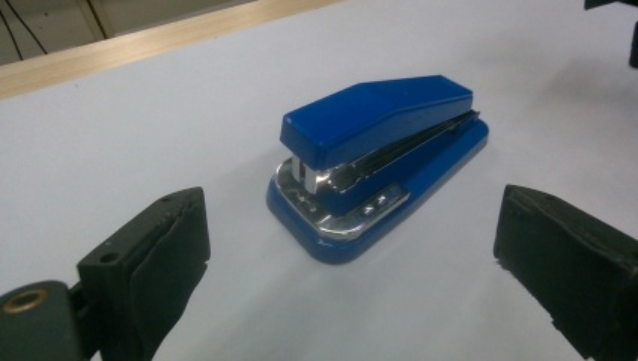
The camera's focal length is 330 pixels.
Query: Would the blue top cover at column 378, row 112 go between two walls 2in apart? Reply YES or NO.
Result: YES
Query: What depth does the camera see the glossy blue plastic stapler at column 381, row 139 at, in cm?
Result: I'd say 14cm.
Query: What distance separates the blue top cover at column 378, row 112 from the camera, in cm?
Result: It's about 13cm away.
